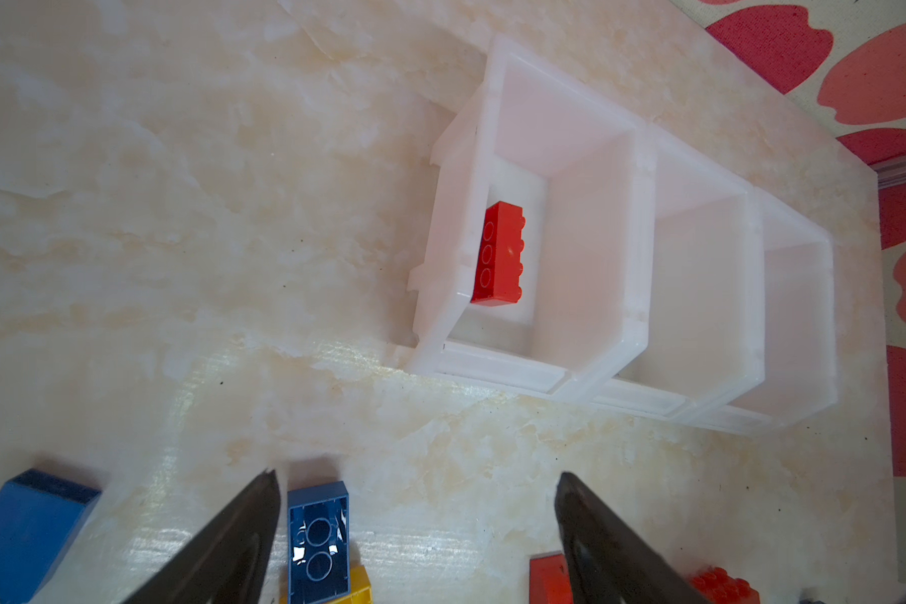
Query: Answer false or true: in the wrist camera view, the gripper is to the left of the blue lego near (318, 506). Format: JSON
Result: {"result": "false"}
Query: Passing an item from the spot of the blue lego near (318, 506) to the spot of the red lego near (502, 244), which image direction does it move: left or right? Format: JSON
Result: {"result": "right"}
